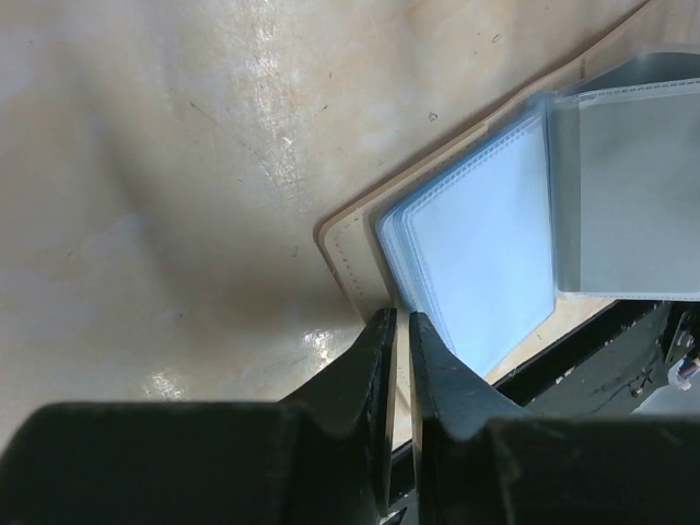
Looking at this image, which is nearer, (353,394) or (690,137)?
(353,394)

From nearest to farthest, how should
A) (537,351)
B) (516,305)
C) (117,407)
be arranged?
(117,407)
(516,305)
(537,351)

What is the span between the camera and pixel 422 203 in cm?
12.9

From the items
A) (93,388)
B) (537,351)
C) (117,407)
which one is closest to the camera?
(117,407)

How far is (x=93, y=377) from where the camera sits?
0.110 m

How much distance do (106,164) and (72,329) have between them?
0.036 m

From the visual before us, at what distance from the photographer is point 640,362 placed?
0.321 metres

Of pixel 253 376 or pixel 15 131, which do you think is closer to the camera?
pixel 15 131

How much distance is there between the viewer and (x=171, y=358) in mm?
119

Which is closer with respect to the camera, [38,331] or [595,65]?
[38,331]

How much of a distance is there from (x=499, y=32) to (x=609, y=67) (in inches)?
2.35

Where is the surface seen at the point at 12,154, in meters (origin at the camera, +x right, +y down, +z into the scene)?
(-0.056, -0.018, 0.085)

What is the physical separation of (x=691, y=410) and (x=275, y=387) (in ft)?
1.853

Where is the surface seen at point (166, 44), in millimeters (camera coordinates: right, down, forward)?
(-33, -40, 89)

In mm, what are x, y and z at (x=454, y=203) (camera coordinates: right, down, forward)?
(31, -17, 135)

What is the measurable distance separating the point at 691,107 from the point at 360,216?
0.099 m

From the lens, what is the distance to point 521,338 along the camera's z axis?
185 millimetres

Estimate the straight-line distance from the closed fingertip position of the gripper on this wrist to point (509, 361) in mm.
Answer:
94

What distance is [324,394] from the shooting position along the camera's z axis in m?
0.082

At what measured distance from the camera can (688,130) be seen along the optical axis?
0.420ft

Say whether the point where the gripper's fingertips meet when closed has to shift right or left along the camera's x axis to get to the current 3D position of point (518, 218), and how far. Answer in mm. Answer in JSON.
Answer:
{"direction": "right", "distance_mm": 41}

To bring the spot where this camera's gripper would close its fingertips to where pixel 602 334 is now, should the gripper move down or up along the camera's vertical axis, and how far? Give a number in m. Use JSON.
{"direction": "down", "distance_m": 0.024}

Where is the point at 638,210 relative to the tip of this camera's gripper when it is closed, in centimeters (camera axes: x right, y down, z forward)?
(8.2, -3.7, 0.1)

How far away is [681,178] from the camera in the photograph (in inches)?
5.42

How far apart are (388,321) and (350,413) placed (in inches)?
2.38

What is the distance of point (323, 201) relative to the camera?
0.399 feet

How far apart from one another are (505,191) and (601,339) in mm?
179
